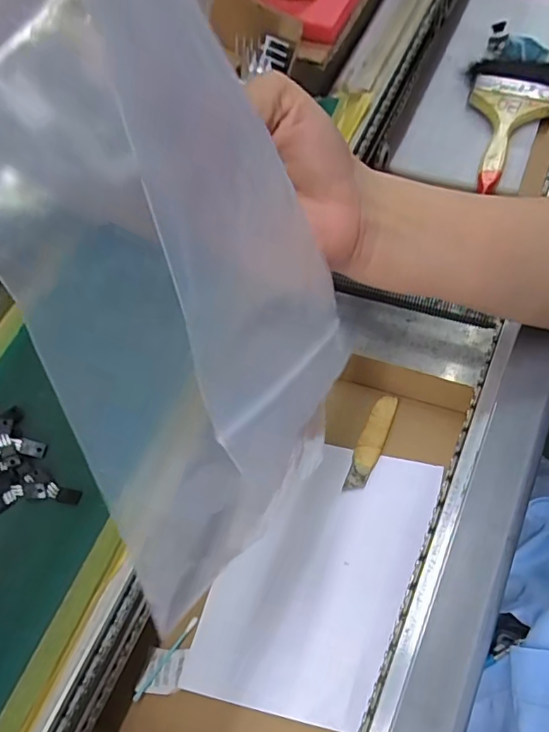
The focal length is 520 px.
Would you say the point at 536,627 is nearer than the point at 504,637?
Yes

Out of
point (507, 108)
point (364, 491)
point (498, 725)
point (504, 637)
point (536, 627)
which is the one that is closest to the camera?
point (536, 627)

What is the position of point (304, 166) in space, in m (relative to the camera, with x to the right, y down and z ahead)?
(0.016, -0.081, 0.262)

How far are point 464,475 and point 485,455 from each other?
0.064 ft

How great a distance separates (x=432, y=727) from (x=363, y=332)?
368mm

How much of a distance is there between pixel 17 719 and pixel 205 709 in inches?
5.15

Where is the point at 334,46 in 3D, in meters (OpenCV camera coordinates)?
(0.063, -0.280, 0.581)

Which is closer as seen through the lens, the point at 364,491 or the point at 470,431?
the point at 470,431

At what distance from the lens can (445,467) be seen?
42.8 cm

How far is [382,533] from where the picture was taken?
1.338ft

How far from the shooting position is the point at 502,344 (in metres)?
0.368

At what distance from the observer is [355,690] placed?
1.089 feet

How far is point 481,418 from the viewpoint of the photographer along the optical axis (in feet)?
1.102

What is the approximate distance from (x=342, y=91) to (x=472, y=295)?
0.994 ft

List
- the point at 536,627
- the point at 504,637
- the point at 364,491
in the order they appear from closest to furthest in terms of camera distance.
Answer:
the point at 536,627 < the point at 504,637 < the point at 364,491

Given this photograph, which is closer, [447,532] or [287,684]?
[447,532]

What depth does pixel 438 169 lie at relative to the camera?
2.178ft

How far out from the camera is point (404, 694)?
242mm

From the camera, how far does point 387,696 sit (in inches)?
9.64

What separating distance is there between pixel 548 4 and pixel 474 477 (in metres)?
0.757

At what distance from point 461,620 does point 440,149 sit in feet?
1.865

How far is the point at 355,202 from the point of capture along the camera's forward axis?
27.6 centimetres

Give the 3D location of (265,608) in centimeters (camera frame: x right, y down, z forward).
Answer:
(-0.6, 19.3, 37.4)
